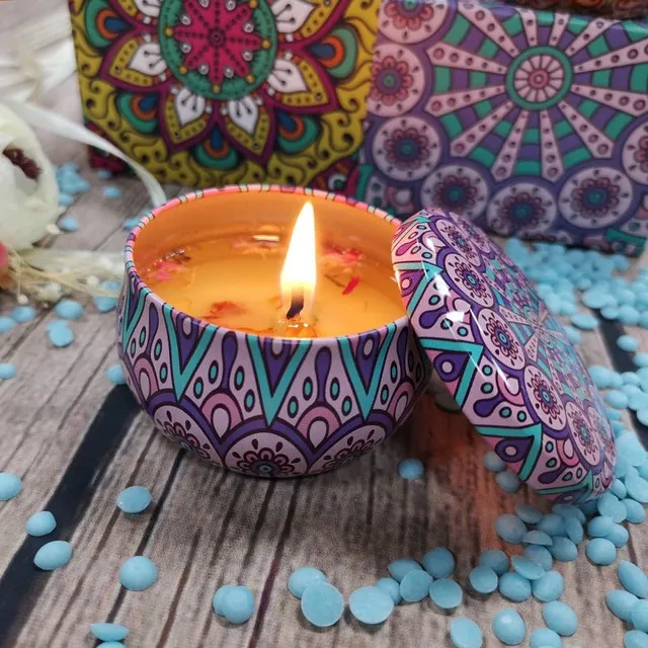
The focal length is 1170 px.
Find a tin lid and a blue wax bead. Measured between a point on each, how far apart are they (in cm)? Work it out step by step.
Tin lid: pixel (503, 356), depth ≈ 23.0 cm
Blue wax bead: pixel (322, 604), depth ≈ 23.4 cm
Gap in the image plane ≈ 6.1 cm
Depth gap = 23.4 − 23.0 = 0.4 cm
Total distance = √(gap in the image plane² + depth gap²) = √(6.1² + 0.4²) = 6.1 cm
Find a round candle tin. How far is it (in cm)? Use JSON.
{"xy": [263, 374], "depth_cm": 23.0}
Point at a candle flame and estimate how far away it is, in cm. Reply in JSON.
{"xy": [300, 263], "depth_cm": 25.2}
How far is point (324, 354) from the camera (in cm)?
23.0
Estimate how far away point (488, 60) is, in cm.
34.5
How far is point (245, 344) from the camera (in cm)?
22.9
